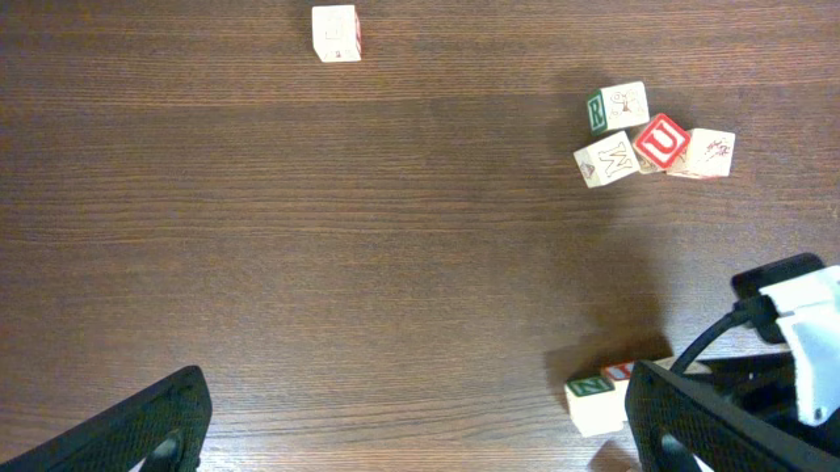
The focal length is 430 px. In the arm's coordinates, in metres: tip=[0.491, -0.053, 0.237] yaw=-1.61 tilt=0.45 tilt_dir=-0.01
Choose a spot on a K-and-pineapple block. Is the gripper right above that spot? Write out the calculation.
K-and-pineapple block: at (605, 159)
Spot straight below the gripper: (422, 277)
Offset right in the image ≈ 0.130 m
Offset up in the image ≈ 0.089 m
Image right, in the arm's axes = (cos(yaw), sin(yaw)) = (cos(-1.61), sin(-1.61)) = (-0.039, -0.999)
Image up, in the arm's axes = (-sin(yaw), cos(yaw)) = (0.999, -0.039)
Move = offset right * image right + offset up * image up = 0.130 * (-0.039, -0.999) + 0.089 * (0.999, -0.039) = (0.084, -0.133) m
Goal = tip + move = (0.491, -0.053) + (0.084, -0.133) = (0.575, -0.186) m
Length of the move = sqrt(0.084^2 + (-0.133)^2) = 0.157 m
Lined up (within 0.02 m)? 0.157 >= 0.02, so no
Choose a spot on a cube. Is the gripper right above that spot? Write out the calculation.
Cube: at (336, 30)
Spot straight below the gripper: (422, 277)
Offset right in the image ≈ -0.064 m
Offset up in the image ≈ 0.178 m
Image right, in the arm's axes = (cos(yaw), sin(yaw)) = (cos(-1.61), sin(-1.61)) = (-0.039, -0.999)
Image up, in the arm's axes = (-sin(yaw), cos(yaw)) = (0.999, -0.039)
Move = offset right * image right + offset up * image up = -0.064 * (-0.039, -0.999) + 0.178 * (0.999, -0.039) = (0.180, 0.057) m
Goal = tip + move = (0.491, -0.053) + (0.180, 0.057) = (0.671, 0.004) m
Length of the move = sqrt(0.180^2 + 0.057^2) = 0.189 m
Lined up (within 0.02 m)? 0.189 >= 0.02, so no
